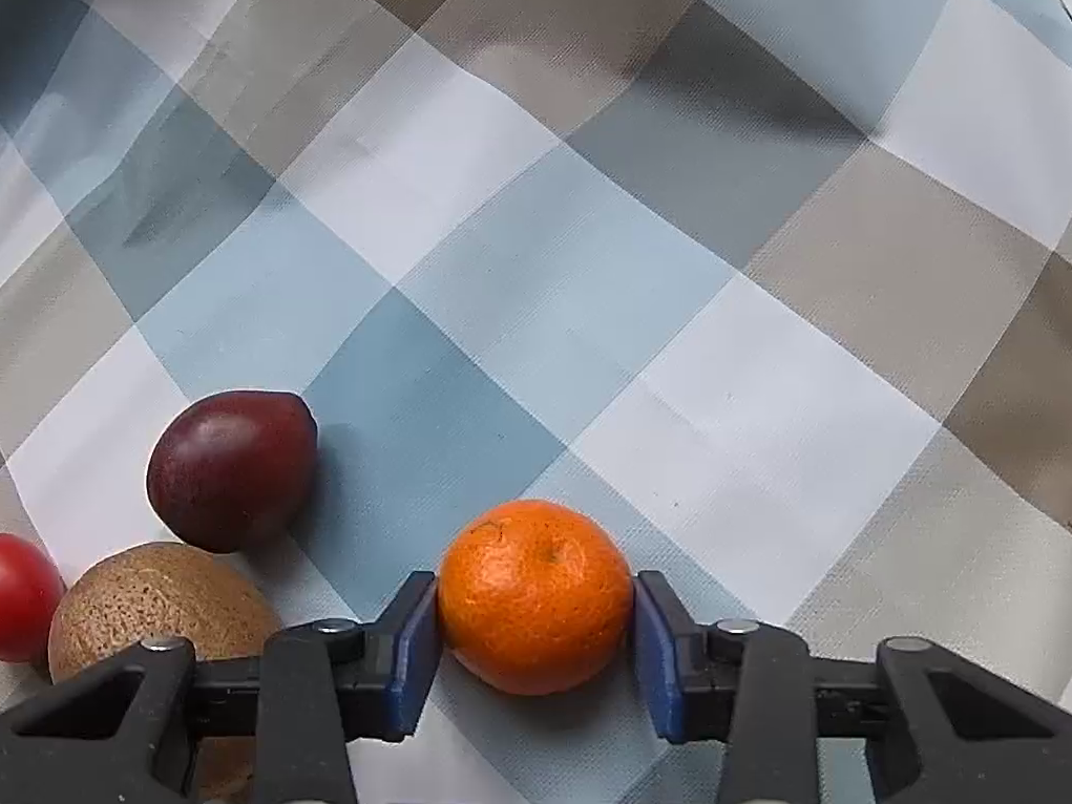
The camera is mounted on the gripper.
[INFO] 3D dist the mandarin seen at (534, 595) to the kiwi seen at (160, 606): 3 inches
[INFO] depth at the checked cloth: 8 inches
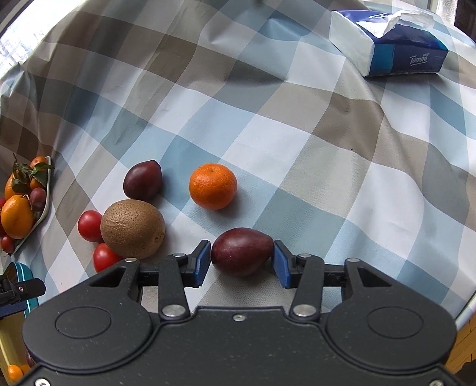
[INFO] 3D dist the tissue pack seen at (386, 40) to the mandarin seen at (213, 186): 9 inches
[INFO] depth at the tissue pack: 6 inches
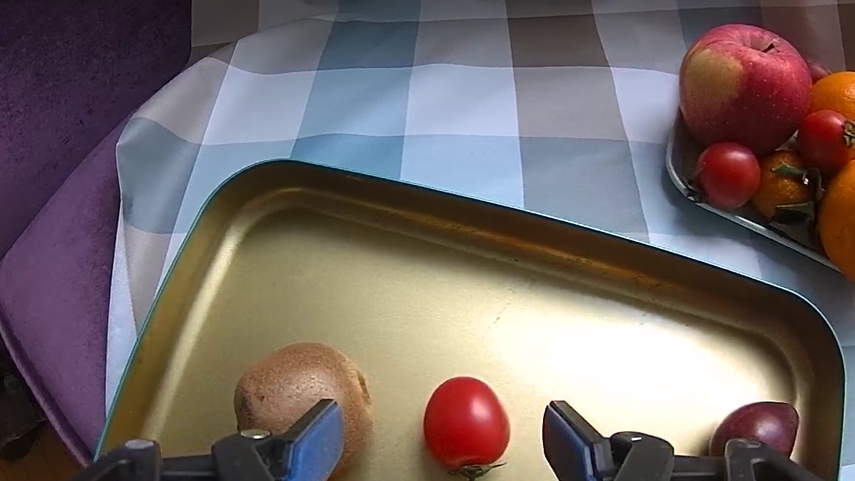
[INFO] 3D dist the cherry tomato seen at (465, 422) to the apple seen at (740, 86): 8 inches
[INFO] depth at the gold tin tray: 10 inches
